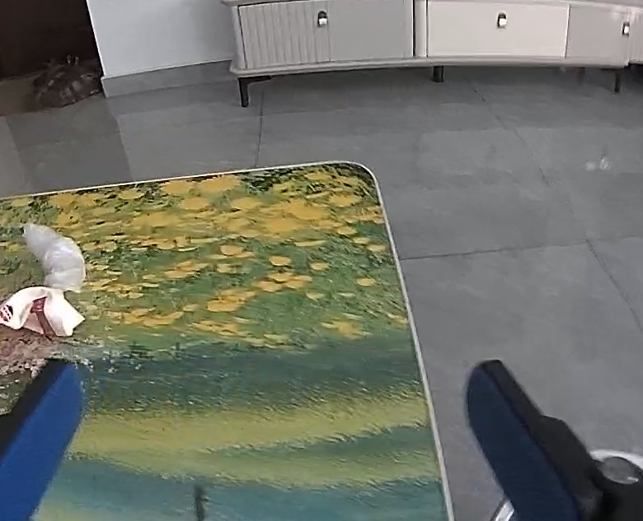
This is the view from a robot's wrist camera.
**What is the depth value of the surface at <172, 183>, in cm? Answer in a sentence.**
The estimated depth of the surface at <172, 183> from the camera is 48.9cm.

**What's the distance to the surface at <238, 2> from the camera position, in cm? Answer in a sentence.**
In this image, the depth of the surface at <238, 2> is roughly 146.5cm.

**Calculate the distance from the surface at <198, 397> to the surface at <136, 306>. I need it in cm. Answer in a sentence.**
The Euclidean distance from the surface at <198, 397> to the surface at <136, 306> measures 10.2cm.

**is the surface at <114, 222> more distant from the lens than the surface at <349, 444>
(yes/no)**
Yes

